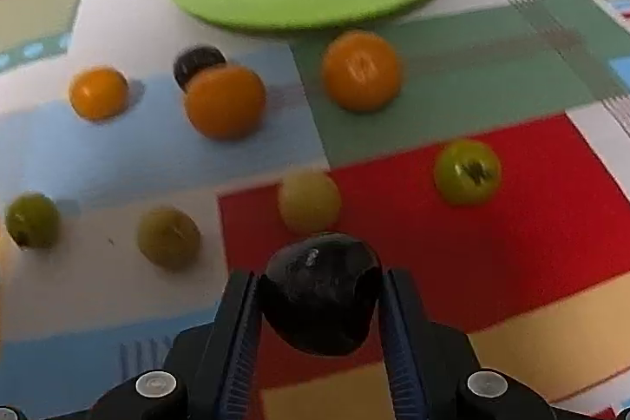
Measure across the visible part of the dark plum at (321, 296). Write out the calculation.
Physical size ≈ 2.7 cm
Opposite edges: (321, 235), (321, 356)
Size in the image = 356 - 235 = 121 px
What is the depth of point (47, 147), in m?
0.289
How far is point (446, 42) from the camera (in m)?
0.324
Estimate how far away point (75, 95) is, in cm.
28.6
